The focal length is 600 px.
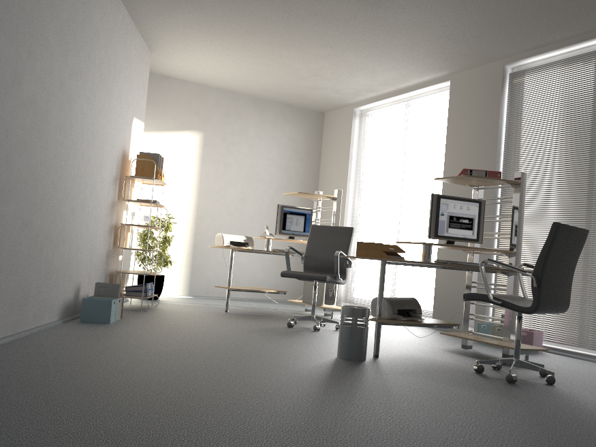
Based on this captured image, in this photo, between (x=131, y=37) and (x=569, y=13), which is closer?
(x=569, y=13)

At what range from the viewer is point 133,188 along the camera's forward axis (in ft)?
22.3

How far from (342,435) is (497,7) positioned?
4.22 m

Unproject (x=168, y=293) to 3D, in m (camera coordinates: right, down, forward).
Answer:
(-1.76, 0.95, 8.30)

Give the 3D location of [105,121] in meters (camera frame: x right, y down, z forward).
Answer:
(-1.79, -0.95, 5.69)

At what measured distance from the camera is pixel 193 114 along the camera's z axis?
850cm

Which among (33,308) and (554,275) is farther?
(33,308)

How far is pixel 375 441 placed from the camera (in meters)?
2.34

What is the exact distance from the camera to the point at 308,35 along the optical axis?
629 centimetres

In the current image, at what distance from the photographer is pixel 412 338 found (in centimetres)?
580

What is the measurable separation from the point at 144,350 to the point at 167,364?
0.46 m

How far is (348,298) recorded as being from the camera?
860cm

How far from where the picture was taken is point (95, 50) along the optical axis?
5.21 metres

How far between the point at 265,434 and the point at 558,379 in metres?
2.63

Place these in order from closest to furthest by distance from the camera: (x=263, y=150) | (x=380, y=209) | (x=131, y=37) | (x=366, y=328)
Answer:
(x=366, y=328), (x=131, y=37), (x=380, y=209), (x=263, y=150)

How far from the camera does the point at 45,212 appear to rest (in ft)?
14.4

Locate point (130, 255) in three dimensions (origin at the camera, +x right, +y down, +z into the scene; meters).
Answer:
(-1.98, 0.38, 7.22)

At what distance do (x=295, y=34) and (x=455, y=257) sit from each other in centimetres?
299

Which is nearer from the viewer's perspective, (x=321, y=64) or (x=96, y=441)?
(x=96, y=441)

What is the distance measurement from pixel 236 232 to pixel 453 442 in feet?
21.7

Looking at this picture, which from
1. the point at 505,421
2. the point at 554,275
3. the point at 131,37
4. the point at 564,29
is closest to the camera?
the point at 505,421

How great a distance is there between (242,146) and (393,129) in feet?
7.29

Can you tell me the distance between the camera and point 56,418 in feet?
7.60
